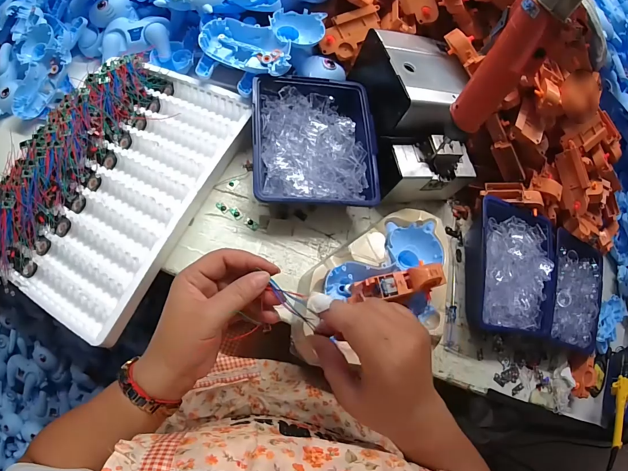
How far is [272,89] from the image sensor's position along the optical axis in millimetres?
406

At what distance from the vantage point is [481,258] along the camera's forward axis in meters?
0.392

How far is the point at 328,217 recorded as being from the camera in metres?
0.437

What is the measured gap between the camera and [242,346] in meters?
0.446

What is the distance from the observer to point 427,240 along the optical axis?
0.408 m

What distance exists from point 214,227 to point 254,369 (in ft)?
0.616

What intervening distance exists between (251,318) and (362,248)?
154 mm

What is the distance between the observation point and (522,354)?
0.431 m

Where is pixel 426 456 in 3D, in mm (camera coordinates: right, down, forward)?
(110, 185, 250)

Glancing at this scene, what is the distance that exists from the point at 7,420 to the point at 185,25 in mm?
960

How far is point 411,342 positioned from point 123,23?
22.44 inches

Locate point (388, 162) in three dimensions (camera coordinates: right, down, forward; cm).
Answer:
(8.8, -8.4, 39.7)

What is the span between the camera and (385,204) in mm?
459

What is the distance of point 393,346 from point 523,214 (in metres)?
0.337

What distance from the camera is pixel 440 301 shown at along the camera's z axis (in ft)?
1.225

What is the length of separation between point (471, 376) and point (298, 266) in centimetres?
27.5

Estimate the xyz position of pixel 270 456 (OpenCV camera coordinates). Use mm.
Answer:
(-22, 150, 203)

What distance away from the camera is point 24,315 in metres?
0.626
